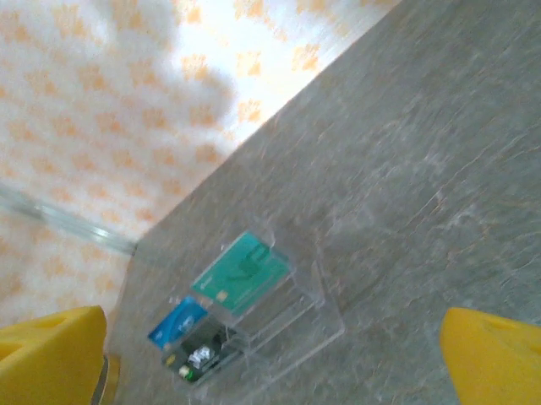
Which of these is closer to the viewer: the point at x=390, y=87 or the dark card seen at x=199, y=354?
The dark card seen at x=199, y=354

